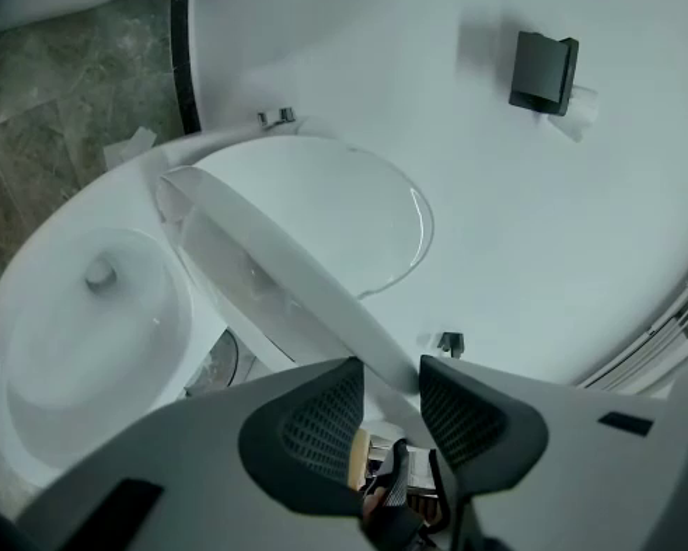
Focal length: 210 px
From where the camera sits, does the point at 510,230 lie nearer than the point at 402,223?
No
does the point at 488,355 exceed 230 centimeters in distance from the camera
No
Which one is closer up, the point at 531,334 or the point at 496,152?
point at 496,152
